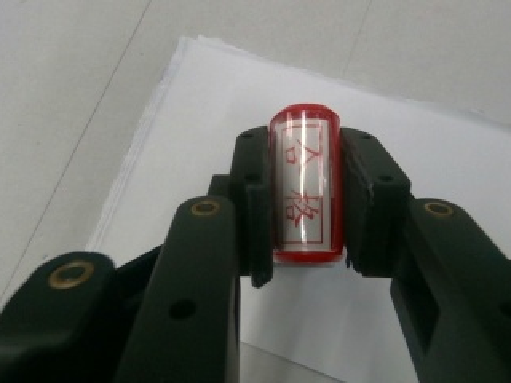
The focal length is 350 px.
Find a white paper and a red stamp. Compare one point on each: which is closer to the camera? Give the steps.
White paper: pixel (435, 168), depth ≈ 13.5 cm
Red stamp: pixel (305, 187), depth ≈ 10.1 cm
Comparison: 10.1 < 13.5
Answer: red stamp
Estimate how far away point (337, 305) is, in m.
0.126
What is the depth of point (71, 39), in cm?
14.9
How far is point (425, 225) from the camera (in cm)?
7.4
